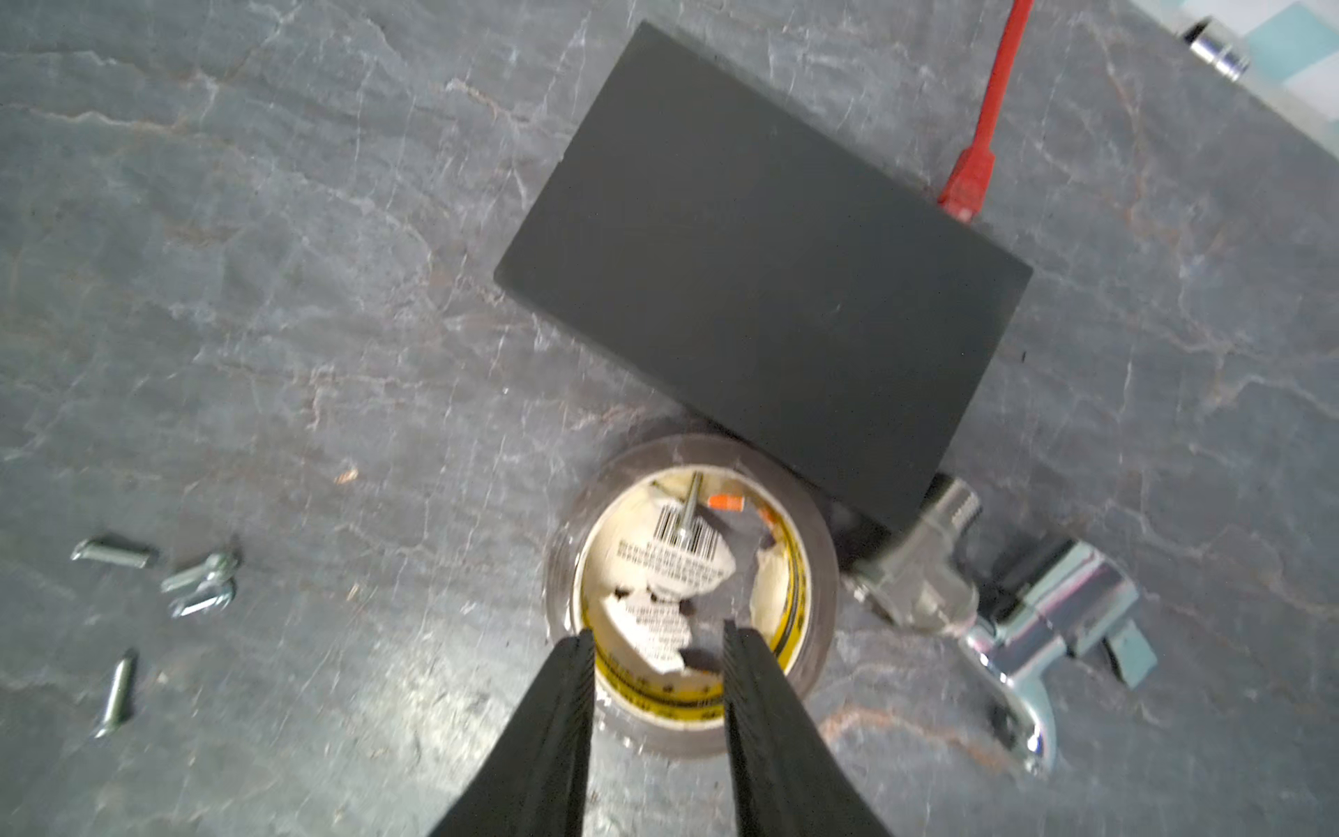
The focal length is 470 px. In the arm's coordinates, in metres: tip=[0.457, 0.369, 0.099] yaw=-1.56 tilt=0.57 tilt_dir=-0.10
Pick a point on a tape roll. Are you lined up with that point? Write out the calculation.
Tape roll: pixel (621, 573)
Where the gripper would land: (647, 579)
Offset right in the picture ≈ -0.010 m
Offset up in the picture ≈ 0.002 m
Picture right, in the arm's axes = (cos(yaw), sin(yaw)) = (cos(-1.56), sin(-1.56)) = (0.011, -1.000)
Picture up, in the arm's axes = (-sin(yaw), cos(yaw)) = (1.000, 0.011)
Move = offset right * picture right + offset up * picture up = -0.010 * (0.011, -1.000) + 0.002 * (1.000, 0.011) = (0.002, 0.010) m
New position = tip + move = (0.457, 0.369) + (0.002, 0.010) = (0.459, 0.379) m
Distance to move = sqrt(0.002^2 + 0.010^2) = 0.010 m
Lined up (within 0.02 m)? 0.010 < 0.02, so yes
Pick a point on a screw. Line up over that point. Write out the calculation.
Screw: pixel (114, 713)
Where the gripper would land: (647, 579)
Offset right in the picture ≈ -0.184 m
Offset up in the picture ≈ -0.044 m
Picture right, in the arm's axes = (cos(yaw), sin(yaw)) = (cos(-1.56), sin(-1.56)) = (0.011, -1.000)
Picture up, in the arm's axes = (-sin(yaw), cos(yaw)) = (1.000, 0.011)
Move = offset right * picture right + offset up * picture up = -0.184 * (0.011, -1.000) + (-0.044) * (1.000, 0.011) = (-0.046, 0.184) m
New position = tip + move = (0.457, 0.369) + (-0.046, 0.184) = (0.411, 0.553) m
Distance to move = sqrt((-0.046)^2 + 0.184^2) = 0.190 m
Lined up before the move (within 0.02 m)? 0.190 >= 0.02, so no
